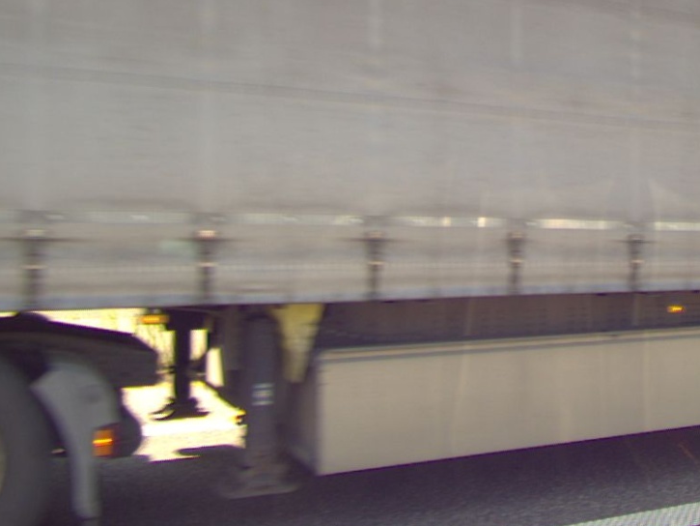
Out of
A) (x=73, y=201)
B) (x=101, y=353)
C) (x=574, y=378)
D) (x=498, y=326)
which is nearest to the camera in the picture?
(x=73, y=201)

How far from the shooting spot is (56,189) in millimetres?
4080

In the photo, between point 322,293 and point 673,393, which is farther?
point 673,393

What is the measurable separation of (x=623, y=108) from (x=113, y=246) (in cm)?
271

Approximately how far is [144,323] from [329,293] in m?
0.82

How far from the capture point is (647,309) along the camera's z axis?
5.91 m

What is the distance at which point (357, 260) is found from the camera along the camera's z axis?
4.55 meters

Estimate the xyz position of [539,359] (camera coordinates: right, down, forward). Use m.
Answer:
(1.01, 0.50, 5.05)

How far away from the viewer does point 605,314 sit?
5831 mm

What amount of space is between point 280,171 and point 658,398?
2562 millimetres

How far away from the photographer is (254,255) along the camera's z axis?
4.39 m

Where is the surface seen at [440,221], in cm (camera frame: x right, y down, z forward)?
(45, -19, 470)

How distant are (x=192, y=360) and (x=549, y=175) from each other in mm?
1996

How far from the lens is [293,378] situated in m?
4.82

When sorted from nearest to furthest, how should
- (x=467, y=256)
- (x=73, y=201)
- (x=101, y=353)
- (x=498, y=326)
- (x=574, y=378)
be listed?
(x=73, y=201) → (x=101, y=353) → (x=467, y=256) → (x=574, y=378) → (x=498, y=326)

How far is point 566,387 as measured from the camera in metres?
5.12

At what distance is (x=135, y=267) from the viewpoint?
4179 millimetres

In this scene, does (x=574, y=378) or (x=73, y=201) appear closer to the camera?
(x=73, y=201)

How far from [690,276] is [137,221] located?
3089 mm

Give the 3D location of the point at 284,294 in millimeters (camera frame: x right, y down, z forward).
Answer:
(-284, 133, 4413)

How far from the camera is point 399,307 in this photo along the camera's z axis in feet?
15.9

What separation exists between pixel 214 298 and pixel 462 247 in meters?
1.24

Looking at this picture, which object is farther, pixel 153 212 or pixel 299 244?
pixel 299 244
